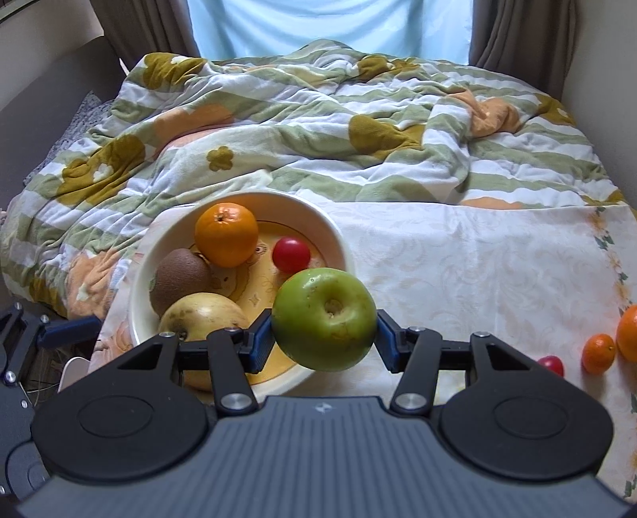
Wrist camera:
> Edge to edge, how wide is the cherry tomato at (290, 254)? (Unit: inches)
To fit around the cherry tomato at (290, 254), the fingers should spread 1.2 in.
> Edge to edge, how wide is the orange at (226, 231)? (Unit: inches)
To fit around the orange at (226, 231), the fingers should spread 2.1 in.
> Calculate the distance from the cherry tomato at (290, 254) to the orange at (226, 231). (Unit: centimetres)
From the cherry tomato at (290, 254) to the orange at (226, 231) it is 5.5 cm.
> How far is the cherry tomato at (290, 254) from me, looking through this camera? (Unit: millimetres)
The depth of the cherry tomato at (290, 254) is 235 mm.
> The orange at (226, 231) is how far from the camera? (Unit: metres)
The z-distance from the camera to the orange at (226, 231) is 0.231 m.
